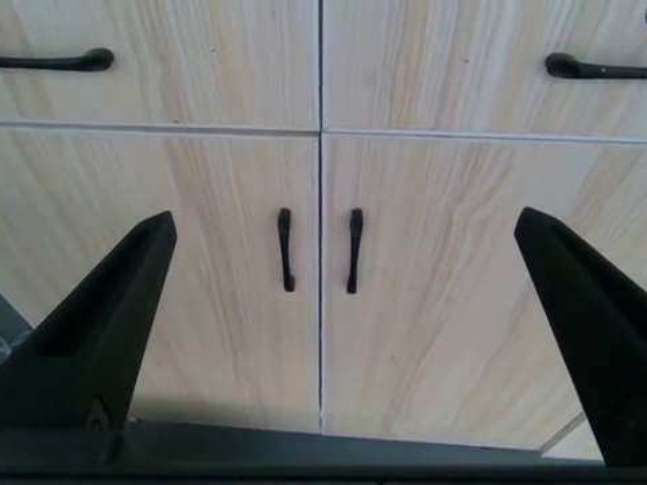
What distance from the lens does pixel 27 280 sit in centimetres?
59.2

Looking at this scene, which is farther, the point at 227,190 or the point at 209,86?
the point at 227,190

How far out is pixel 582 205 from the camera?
458 mm

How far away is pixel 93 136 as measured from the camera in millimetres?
395

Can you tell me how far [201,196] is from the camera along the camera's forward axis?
1.463ft

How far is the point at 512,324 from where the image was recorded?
2.030 ft

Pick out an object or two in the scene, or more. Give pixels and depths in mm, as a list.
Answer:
- cabinet doors (318, 352): 689 mm

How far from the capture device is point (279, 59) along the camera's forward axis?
0.341 meters

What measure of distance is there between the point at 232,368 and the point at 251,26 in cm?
58.3

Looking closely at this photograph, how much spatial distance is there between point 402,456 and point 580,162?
0.769 m

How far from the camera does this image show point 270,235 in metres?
0.488

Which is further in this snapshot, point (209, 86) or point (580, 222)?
point (580, 222)

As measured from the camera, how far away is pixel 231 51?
336 mm

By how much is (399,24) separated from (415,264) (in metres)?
0.278

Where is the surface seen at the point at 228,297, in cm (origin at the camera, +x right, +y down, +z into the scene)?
(-12.4, 7.1, 58.5)

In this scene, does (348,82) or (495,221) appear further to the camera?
(495,221)

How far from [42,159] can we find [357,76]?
309 mm

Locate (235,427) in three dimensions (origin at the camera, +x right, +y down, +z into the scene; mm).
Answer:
(-200, 422, 1008)
